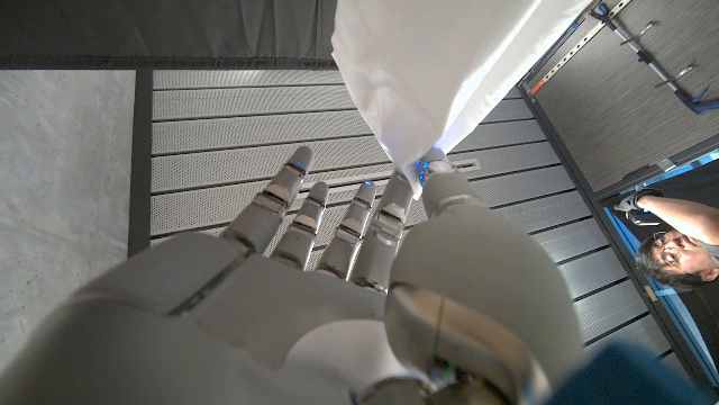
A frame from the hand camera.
Answer this for the image: the spot at x=283, y=16 closer to the camera than the spot at x=660, y=30?
Options: Yes | No
Yes
How much farther from the camera is the spot at x=546, y=215 than the spot at x=81, y=159?
Options: 26.0 in | 56.8 in
26.0 in
What's the camera depth reading for the spot at x=128, y=225?
Options: 63.2 in | 42.9 in | 29.1 in
42.9 in
How much is the distance from the spot at x=617, y=261 to the spot at x=128, y=225?
Options: 106.1 in | 49.8 in | 11.0 in | 23.4 in
106.1 in
Estimate the camera's range to the spot at x=617, y=261.
Options: 63.1 in | 130.0 in
63.1 in
Estimate, in the real 3D scene, the distance from the spot at x=546, y=215 to the spot at x=283, y=16.
Options: 42.1 in | 189.1 in | 69.4 in | 114.5 in
69.4 in
Estimate the camera's range to the spot at x=188, y=30.
Options: 74.5 in | 39.4 in | 20.8 in
20.8 in
If I drew a straight line from the spot at x=660, y=30 to the spot at x=81, y=159, how long would it be?
Options: 101.7 in | 67.2 in
101.7 in
